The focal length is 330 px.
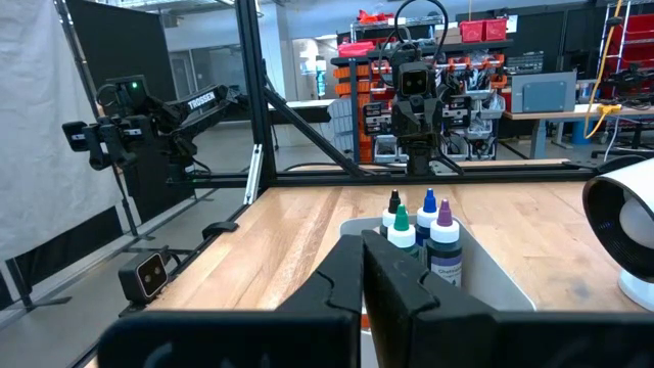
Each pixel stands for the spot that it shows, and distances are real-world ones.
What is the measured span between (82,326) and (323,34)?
13.409 ft

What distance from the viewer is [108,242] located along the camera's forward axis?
233.6 centimetres

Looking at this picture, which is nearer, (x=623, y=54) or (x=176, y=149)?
(x=176, y=149)

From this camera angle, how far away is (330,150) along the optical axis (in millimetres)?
762

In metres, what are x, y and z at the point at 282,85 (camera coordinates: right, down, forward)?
(-0.650, -1.395, 4.602)

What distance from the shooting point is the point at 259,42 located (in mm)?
719

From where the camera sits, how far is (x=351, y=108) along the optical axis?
8.933 ft

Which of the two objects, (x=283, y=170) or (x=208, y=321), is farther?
(x=283, y=170)

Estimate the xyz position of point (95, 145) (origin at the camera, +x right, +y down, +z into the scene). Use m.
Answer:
(-0.437, -0.074, 0.612)

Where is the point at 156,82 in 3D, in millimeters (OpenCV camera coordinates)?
(-1444, -863, 2747)

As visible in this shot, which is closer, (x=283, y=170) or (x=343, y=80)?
(x=283, y=170)

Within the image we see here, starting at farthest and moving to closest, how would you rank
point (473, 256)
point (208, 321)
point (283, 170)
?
point (283, 170), point (473, 256), point (208, 321)

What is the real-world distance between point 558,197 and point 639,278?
325mm

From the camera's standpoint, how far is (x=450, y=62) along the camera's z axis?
2.113 metres

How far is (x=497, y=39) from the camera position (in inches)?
80.64

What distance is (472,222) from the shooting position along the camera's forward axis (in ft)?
1.806

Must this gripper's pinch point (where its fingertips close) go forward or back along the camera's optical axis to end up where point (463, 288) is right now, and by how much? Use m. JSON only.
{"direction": "forward", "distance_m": 0.240}

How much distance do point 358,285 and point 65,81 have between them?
2662mm

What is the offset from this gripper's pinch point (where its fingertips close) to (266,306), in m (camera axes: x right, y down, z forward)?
(-0.084, 0.123, 0.275)

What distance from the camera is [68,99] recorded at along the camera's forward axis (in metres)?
2.063

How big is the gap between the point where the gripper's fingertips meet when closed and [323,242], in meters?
0.422

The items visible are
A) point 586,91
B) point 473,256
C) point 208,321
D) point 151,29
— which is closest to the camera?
point 208,321

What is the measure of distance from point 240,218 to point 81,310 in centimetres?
170.4

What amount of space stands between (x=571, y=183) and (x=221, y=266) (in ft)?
2.280

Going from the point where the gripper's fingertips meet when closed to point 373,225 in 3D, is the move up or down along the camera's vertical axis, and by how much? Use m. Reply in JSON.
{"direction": "down", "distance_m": 0.030}

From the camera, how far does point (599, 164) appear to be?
715 millimetres

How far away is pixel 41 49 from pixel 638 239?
2.655 m
